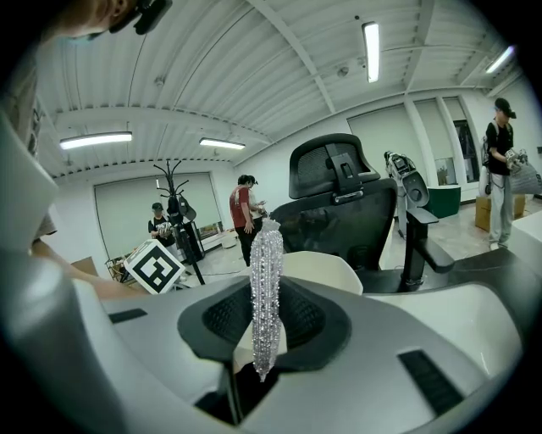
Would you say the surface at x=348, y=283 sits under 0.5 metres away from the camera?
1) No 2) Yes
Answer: 2)
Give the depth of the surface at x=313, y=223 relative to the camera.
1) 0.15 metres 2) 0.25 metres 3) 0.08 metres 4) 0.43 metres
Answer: 4)
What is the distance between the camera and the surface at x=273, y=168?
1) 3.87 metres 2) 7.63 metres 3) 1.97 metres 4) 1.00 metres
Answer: 1)
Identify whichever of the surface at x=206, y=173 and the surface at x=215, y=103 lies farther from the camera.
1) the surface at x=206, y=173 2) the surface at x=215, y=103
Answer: 1)
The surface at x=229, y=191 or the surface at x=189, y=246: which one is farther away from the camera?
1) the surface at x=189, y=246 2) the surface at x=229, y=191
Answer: 2)
